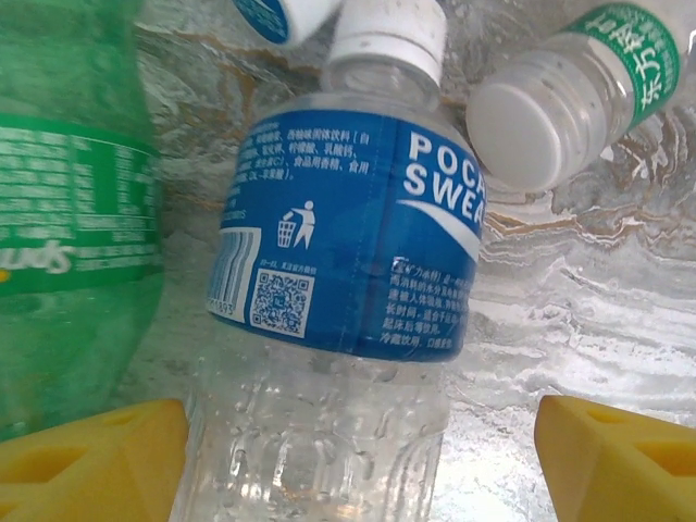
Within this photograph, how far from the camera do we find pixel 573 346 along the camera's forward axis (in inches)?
6.40

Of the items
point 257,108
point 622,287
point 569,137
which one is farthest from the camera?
point 622,287

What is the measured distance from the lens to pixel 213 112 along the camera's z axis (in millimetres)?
136

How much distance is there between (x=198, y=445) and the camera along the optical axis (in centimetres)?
12.6

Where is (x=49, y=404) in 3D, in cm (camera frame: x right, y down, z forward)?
(-6.3, 3.0, 8.8)

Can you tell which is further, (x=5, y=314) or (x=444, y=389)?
(x=444, y=389)

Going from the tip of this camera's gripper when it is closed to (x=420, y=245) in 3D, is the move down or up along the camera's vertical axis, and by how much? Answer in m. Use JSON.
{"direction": "up", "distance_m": 0.038}

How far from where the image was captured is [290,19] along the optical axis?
0.343ft

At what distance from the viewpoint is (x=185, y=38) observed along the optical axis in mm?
135

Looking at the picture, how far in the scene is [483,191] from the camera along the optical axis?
0.099m

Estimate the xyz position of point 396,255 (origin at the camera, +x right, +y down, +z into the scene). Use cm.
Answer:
(0.8, -0.1, 8.0)

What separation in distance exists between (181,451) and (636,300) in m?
0.173

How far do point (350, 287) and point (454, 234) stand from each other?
2.6 cm

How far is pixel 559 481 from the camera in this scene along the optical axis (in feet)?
0.273

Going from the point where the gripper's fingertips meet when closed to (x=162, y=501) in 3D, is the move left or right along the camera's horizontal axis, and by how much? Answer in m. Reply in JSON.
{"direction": "left", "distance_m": 0.039}

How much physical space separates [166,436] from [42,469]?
0.066ft

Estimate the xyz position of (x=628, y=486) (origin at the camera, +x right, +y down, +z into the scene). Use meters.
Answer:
(0.041, 0.033, 0.063)

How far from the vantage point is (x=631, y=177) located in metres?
0.174

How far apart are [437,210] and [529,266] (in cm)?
9.1

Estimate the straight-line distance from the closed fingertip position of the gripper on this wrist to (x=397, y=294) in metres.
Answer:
0.033

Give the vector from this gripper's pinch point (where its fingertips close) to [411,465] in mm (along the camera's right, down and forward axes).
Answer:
(18, 33, 48)

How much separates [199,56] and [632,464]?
0.151m

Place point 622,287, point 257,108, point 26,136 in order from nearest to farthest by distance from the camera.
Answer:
point 26,136 < point 257,108 < point 622,287

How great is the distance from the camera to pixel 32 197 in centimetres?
7.4

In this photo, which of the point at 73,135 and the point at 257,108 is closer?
the point at 73,135

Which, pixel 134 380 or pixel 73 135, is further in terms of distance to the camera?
pixel 134 380
